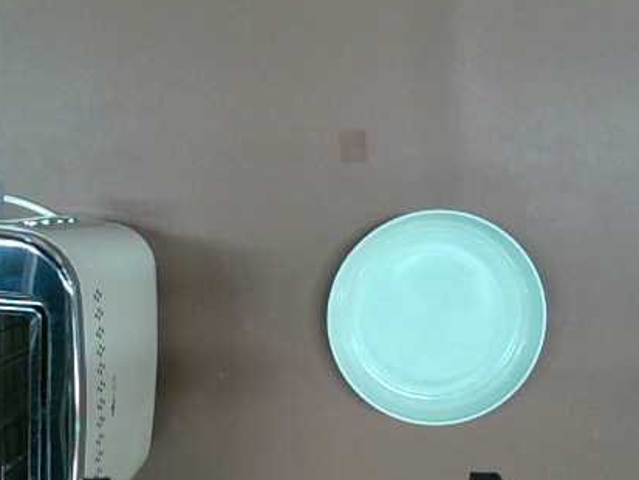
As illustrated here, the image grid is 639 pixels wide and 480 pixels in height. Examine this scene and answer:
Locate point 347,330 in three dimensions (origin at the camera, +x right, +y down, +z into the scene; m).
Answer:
(0.026, 0.084, 0.554)

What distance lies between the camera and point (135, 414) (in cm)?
50.0

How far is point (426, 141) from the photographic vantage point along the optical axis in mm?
553

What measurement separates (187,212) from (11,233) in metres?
0.19

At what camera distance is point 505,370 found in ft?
1.80

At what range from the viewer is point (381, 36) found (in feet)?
1.80

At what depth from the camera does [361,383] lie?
1.807 feet

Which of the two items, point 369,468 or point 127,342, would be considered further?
point 369,468

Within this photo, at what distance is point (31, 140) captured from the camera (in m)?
0.57

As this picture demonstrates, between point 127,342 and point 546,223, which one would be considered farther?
point 546,223

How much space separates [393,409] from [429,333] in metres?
0.08

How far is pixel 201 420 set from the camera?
578mm

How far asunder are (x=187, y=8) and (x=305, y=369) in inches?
13.80

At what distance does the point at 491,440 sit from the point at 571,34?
0.39m

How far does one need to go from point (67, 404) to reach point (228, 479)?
0.24 meters

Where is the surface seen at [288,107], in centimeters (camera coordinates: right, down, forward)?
(-2.8, -12.1, 55.6)

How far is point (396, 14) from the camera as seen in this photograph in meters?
0.55

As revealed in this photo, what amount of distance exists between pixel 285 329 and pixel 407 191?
6.81 inches

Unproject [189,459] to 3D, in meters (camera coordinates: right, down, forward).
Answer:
(-0.127, 0.214, 0.580)

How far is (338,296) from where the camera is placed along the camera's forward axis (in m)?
0.55

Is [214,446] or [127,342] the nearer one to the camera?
[127,342]
